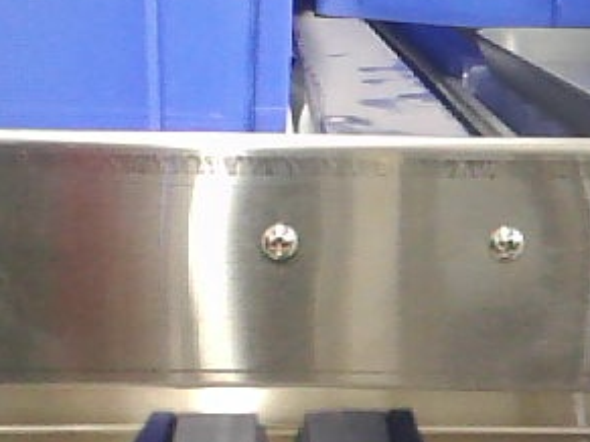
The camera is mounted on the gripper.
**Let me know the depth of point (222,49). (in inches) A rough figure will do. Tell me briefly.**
About 10 inches from the camera.

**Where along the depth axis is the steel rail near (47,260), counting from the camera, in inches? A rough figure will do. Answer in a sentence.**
It's about 10 inches away.

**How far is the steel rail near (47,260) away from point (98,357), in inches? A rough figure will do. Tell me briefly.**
approx 1 inch

